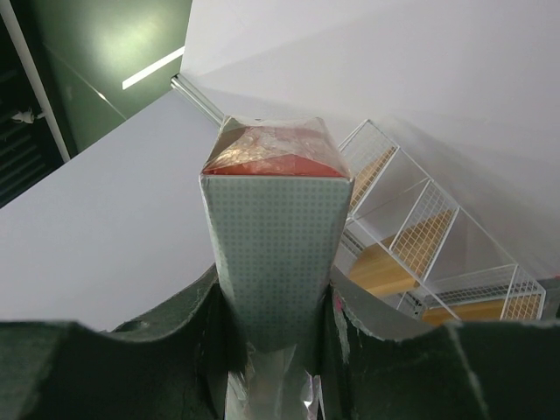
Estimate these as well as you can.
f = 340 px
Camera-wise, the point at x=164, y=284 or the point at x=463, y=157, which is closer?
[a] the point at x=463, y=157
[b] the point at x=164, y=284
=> [a] the point at x=463, y=157
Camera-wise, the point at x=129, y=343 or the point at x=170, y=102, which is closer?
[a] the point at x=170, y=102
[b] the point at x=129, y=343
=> [b] the point at x=129, y=343
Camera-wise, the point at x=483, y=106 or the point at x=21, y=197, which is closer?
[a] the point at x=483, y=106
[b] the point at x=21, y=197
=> [a] the point at x=483, y=106
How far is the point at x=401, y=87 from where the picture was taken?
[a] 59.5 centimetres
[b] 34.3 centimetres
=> [a] 59.5 centimetres
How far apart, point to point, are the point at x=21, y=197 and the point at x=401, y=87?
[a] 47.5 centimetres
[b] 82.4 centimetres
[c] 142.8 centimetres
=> [b] 82.4 centimetres
